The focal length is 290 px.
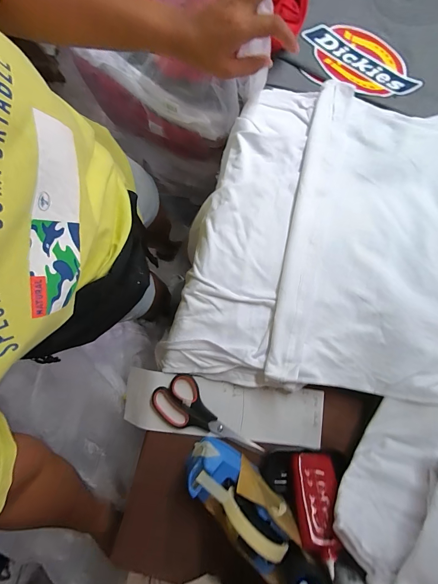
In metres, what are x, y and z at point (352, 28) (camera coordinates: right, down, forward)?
(0.256, -0.502, 0.503)

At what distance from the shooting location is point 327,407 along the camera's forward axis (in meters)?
0.443

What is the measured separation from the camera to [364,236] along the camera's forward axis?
423 millimetres

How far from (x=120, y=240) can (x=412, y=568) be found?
0.492 metres

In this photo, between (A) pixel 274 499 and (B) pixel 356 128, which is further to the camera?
(B) pixel 356 128

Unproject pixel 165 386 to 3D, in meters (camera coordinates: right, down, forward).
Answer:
(-0.075, 0.138, 0.438)

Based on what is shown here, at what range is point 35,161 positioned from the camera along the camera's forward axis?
0.209 metres

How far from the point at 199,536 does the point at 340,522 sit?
7.57 inches

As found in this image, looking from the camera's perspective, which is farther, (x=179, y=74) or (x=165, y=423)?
(x=179, y=74)

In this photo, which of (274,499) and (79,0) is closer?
(79,0)

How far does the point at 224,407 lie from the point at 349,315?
0.228 m

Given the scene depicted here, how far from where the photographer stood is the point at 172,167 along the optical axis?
76.1 cm

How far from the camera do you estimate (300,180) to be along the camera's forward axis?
1.450ft

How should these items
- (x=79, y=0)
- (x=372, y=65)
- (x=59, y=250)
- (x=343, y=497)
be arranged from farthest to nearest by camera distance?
(x=372, y=65), (x=343, y=497), (x=79, y=0), (x=59, y=250)

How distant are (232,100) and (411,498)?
649mm

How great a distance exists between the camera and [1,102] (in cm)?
18.1

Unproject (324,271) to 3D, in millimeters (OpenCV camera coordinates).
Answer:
(162, -33, 423)

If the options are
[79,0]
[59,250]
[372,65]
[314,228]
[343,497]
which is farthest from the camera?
[372,65]

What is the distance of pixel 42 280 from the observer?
23.8 cm

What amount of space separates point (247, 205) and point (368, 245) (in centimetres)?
19.8

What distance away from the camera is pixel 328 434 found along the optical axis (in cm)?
42.4

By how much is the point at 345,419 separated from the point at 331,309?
0.169 metres

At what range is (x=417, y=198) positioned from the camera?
412 mm
